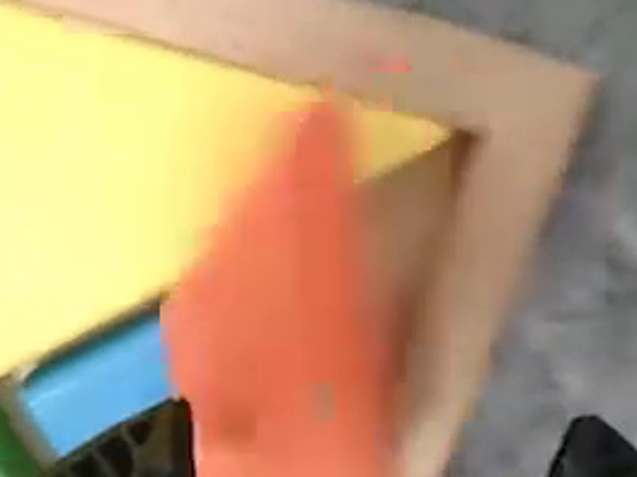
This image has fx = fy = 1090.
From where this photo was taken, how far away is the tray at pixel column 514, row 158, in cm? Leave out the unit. 12.6
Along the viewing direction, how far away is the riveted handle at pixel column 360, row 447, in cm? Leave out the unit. no riveted handle visible
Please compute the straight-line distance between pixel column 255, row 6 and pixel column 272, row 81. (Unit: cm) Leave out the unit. 0.9
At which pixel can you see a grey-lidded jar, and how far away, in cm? not in the image
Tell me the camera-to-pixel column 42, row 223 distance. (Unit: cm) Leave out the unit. 13.0
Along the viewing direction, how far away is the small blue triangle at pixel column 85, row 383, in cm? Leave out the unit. 13.5
